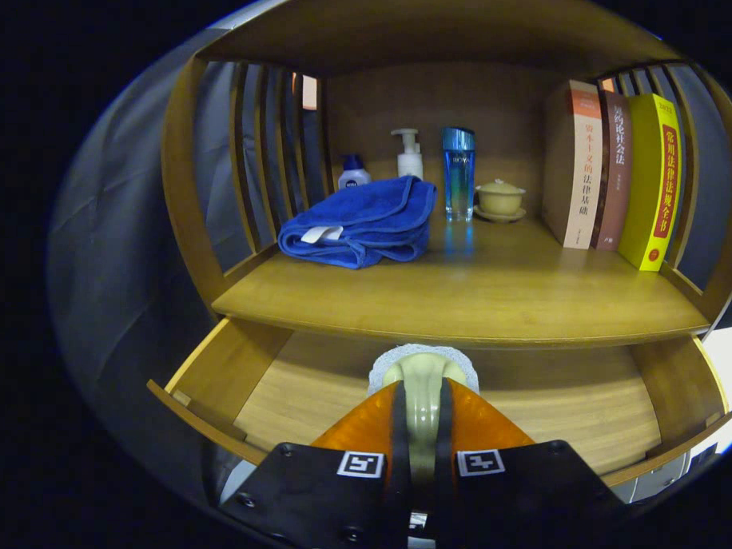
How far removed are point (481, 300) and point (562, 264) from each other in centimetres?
14.2

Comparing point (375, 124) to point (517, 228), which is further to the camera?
point (375, 124)

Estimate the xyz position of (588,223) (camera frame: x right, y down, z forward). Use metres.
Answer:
(0.296, -0.086, 0.255)

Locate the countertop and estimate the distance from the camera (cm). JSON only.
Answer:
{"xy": [478, 293], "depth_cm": 22.8}

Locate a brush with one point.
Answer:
[423,371]

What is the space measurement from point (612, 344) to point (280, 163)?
0.52m

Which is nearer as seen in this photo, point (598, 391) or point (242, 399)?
point (598, 391)

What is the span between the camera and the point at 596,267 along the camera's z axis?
228mm

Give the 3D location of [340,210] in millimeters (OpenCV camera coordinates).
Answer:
(-36, -94, 331)

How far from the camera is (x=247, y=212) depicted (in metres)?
0.34

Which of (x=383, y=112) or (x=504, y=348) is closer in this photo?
(x=504, y=348)

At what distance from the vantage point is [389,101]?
411mm

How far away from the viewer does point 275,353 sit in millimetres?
365

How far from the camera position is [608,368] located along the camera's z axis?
20.7 cm

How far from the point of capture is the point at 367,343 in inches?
14.37

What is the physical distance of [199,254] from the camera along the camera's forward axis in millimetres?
274

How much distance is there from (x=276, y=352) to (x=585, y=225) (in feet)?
1.62

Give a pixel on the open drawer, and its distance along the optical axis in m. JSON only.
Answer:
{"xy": [606, 415], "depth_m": 0.155}

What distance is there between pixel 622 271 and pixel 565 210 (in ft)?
0.43

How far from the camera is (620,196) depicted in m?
0.21
